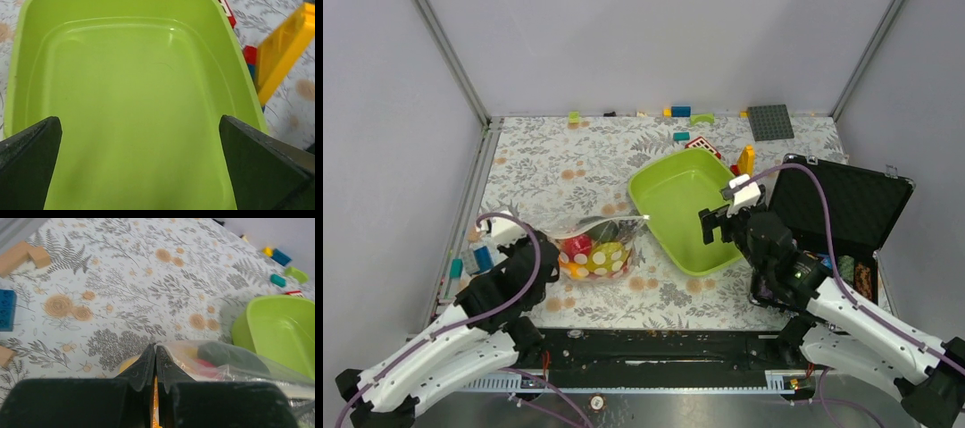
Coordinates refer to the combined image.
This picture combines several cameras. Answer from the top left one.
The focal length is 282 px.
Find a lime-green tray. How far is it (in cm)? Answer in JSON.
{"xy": [19, 59], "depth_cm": 32.3}
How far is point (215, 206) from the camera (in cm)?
34.4
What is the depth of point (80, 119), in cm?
37.8
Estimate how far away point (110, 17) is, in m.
0.446
